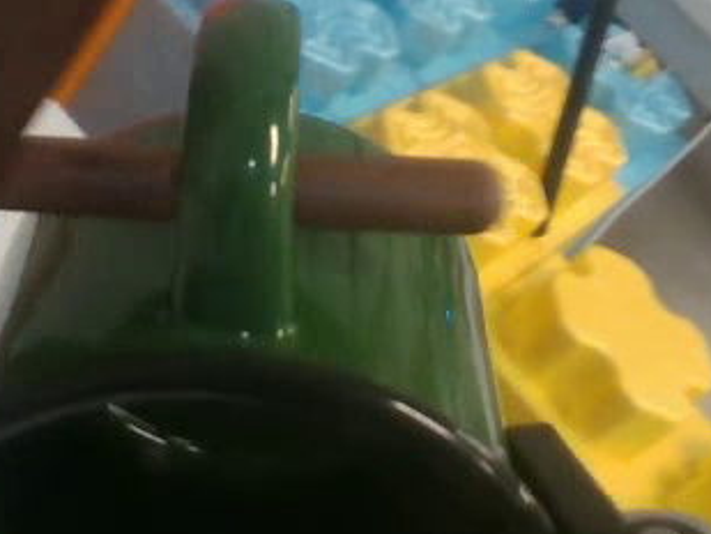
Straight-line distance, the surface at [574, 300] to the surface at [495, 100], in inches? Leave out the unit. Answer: 7.9
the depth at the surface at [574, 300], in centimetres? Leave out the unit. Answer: 87.2
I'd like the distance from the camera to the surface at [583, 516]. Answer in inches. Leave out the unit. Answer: 5.9
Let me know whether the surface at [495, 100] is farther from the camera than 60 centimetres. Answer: Yes
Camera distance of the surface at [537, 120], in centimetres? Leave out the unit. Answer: 100.8
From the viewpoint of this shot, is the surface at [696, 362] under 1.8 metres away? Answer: Yes
